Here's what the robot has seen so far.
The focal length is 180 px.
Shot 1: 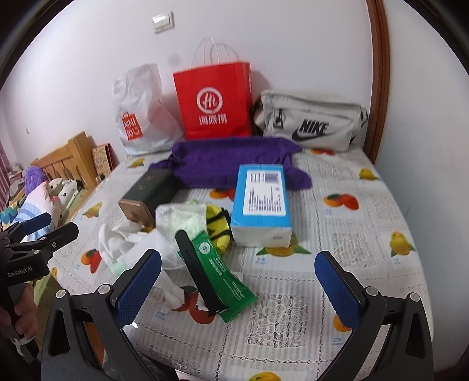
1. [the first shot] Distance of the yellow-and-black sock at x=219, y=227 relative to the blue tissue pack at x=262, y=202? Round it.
8 centimeters
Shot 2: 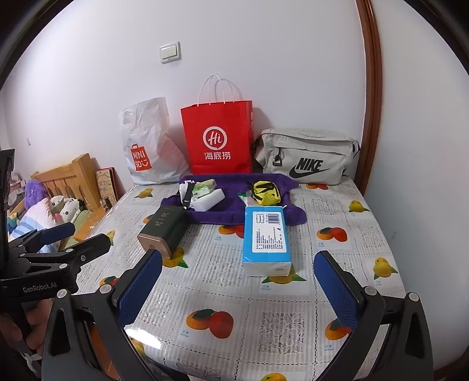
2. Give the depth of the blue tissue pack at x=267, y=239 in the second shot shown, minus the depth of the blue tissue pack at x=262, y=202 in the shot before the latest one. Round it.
6 centimeters
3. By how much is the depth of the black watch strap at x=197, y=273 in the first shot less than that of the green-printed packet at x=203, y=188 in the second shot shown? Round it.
27 centimeters
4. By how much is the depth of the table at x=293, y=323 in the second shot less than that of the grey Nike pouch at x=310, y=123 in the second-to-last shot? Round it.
22 centimeters
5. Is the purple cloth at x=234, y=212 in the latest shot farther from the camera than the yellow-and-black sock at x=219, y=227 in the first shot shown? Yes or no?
yes
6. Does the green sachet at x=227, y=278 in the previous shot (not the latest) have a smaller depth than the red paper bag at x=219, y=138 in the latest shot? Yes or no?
yes
